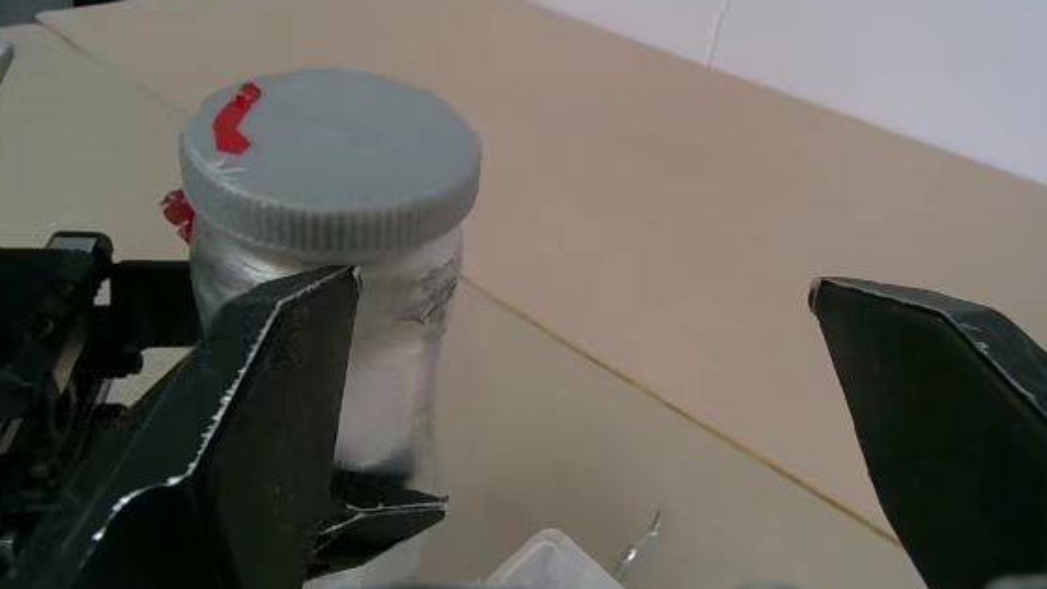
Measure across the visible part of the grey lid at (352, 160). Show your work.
Actual size ≈ 4.6 cm
Edges: (182, 160), (479, 160)
Size in pixels = 479 - 182 = 297 px
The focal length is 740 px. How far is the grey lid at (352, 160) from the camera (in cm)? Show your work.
Distance from the camera = focal length * actual size / size in pixels = 740 * 4.6 / 297 = 11.5 cm
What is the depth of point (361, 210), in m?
0.11
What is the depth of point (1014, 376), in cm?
6.6
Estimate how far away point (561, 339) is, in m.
0.33
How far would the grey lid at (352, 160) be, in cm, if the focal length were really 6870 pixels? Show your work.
Distance from the camera = focal length * actual size / size in pixels = 6870 * 4.6 / 297 = 106.4 cm
